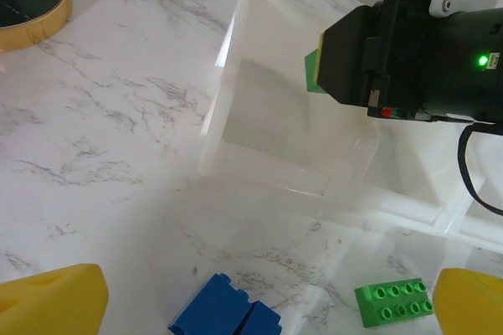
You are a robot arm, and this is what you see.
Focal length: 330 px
**How far does the TCP still need to travel forward to reach the level of the blue brick seen at (223, 318)? Use a full sentence.**
Depth-wise, along the approach, the blue brick seen at (223, 318) lies in front of the fingers by 6.3 centimeters.

**Compute the lateral displacement of the flat green eight-stud brick seen at (393, 301) from the center of the fingertips. Use a full sentence.**
For the fingers to line up with the flat green eight-stud brick seen at (393, 301), the hand should shift 10.2 centimeters to the right.

**Right or left: which way to slide the gripper toward the blue brick seen at (223, 318)? Use a full sentence.**
For alignment with the blue brick seen at (223, 318), the direction of travel is left.

**remaining TCP advance to the flat green eight-stud brick seen at (393, 301)? Use a full sentence.**
To be level with the flat green eight-stud brick seen at (393, 301), the gripper must still advance 11.8 centimeters.

**To get the blue brick seen at (223, 318) straight ahead of the gripper, up or down in its camera view? Use a full sentence.**
From the wrist cam's viewpoint, getting the tool on the blue brick seen at (223, 318) means going down.

